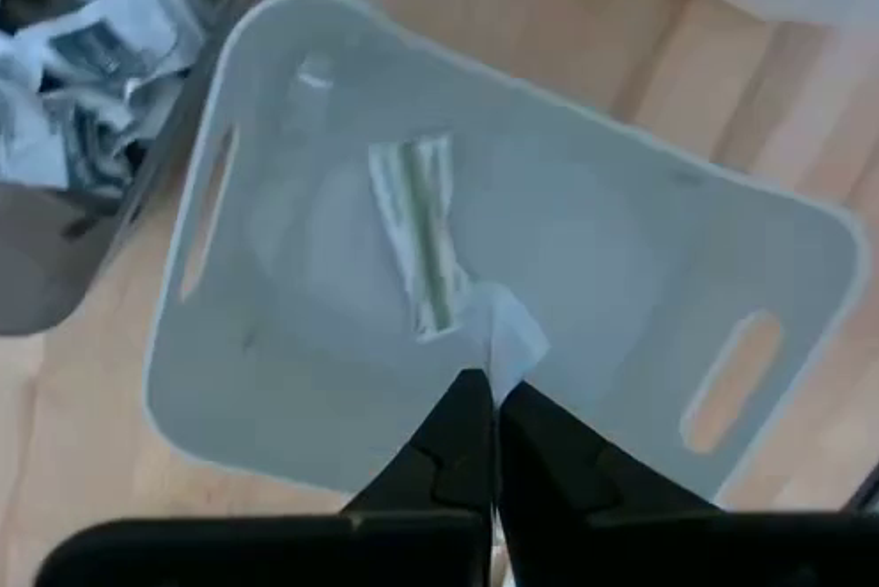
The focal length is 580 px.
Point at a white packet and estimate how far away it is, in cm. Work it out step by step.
Pixel: (128, 41)
Edge pixels: (56, 73), (190, 10)
Size in pixels = √((190 − 56)² + (73 − 10)²) = 148 px
Real size ≈ 4.9 cm
Distance from the camera = focal length × real size ÷ size in pixels = 580 × 4.9 ÷ 148 = 19.2 cm
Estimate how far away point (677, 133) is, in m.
0.227
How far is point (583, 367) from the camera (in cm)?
26.6
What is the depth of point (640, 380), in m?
0.270
